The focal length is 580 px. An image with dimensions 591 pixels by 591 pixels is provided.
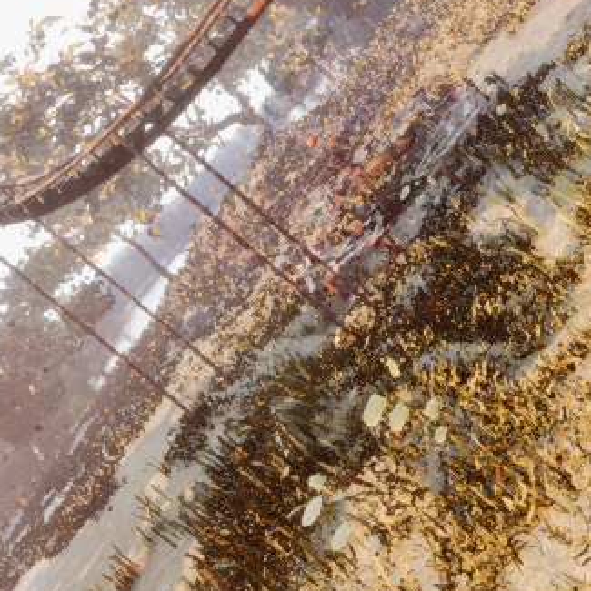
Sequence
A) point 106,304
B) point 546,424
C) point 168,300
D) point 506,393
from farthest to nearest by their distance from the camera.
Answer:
point 106,304 > point 168,300 > point 506,393 > point 546,424

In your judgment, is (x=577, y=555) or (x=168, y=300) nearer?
(x=577, y=555)

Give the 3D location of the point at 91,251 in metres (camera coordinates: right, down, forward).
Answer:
(-26.45, -5.93, 73.20)

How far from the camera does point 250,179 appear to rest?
5738cm

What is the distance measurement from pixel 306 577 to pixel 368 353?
5.60 m

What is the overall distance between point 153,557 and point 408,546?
11.4 m

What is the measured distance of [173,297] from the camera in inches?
2442

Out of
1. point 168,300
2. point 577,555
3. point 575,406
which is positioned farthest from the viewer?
point 168,300

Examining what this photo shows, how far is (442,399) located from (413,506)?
1788 mm

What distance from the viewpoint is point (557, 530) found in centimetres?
667

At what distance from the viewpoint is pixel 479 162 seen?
18527mm

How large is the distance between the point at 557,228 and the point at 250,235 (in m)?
42.0

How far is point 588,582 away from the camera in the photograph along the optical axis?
234 inches

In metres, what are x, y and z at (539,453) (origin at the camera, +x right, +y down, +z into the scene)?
(2.74, 1.72, 7.29)

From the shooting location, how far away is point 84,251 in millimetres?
72390

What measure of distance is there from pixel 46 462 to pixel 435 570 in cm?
6052

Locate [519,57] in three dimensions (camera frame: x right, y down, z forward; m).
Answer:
(9.76, -10.57, 25.09)

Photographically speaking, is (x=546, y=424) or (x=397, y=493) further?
(x=397, y=493)

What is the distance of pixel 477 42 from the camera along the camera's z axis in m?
33.9

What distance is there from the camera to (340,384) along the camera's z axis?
45.1 ft

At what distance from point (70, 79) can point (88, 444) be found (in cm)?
2865

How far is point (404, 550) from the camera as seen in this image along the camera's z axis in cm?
934

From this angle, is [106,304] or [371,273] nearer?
[371,273]
